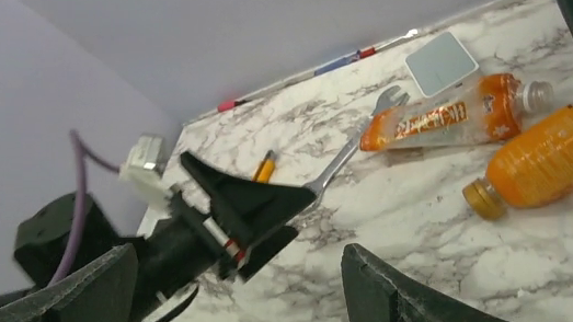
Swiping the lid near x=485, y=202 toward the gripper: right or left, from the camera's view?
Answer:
Left.
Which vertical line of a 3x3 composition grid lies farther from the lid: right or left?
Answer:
Left.
